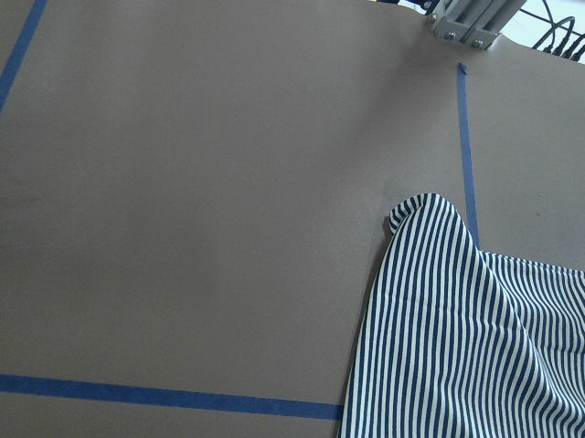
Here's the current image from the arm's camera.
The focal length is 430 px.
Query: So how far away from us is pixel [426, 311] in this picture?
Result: 33.3 centimeters, roughly.
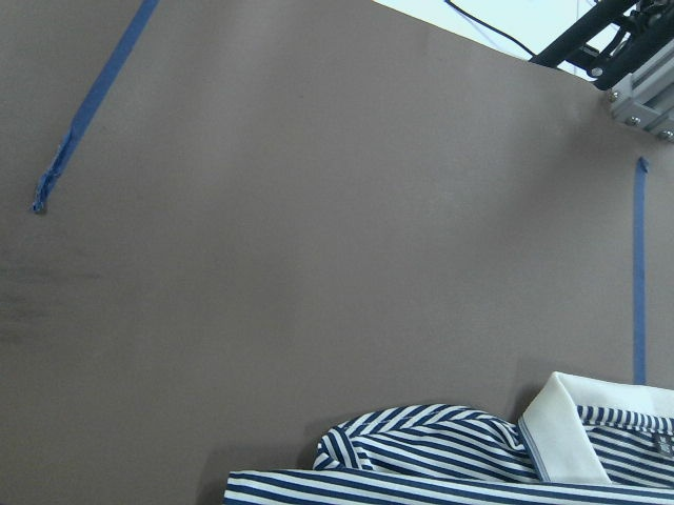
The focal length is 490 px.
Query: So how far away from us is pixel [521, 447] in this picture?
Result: 28.4 centimeters, roughly.
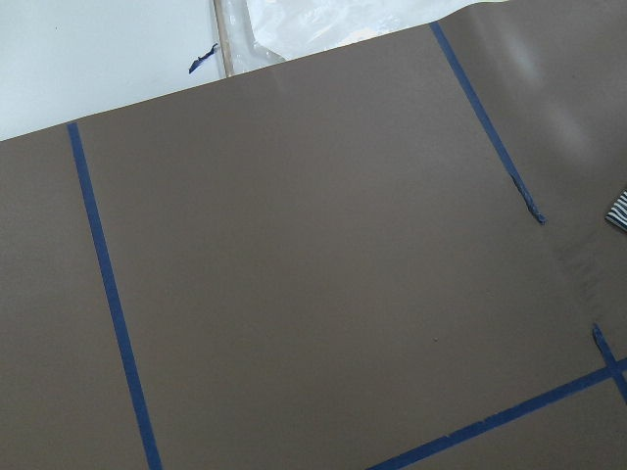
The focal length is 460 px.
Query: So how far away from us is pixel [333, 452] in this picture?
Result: 37.8 centimeters, roughly.
